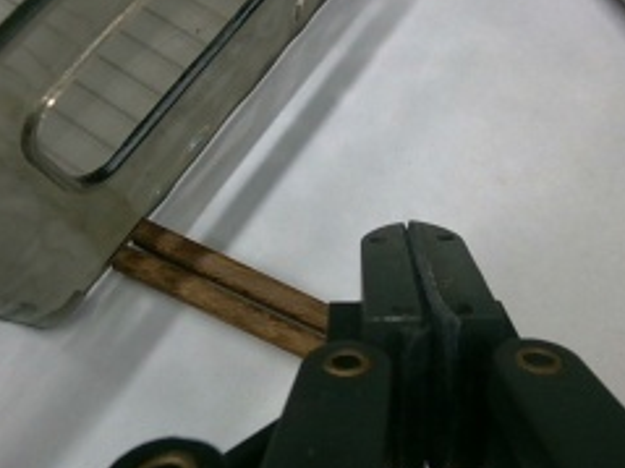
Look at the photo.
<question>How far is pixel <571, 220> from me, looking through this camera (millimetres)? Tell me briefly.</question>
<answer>In camera coordinates, pixel <571, 220> has a depth of 152 mm.</answer>
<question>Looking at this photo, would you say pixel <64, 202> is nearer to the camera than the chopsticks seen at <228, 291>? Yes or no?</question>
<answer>Yes.</answer>
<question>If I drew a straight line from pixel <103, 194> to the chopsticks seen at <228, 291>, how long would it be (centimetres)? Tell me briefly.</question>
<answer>The actual distance between pixel <103, 194> and the chopsticks seen at <228, 291> is close to 3.9 cm.</answer>
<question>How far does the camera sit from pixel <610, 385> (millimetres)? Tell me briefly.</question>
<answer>The camera sees pixel <610, 385> at a depth of 139 mm.</answer>
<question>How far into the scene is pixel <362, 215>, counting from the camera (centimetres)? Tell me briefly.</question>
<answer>Measured from the camera, pixel <362, 215> is 15.6 cm away.</answer>
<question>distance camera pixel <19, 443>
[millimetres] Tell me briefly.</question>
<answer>Pixel <19, 443> appears at a camera distance of 144 mm.</answer>
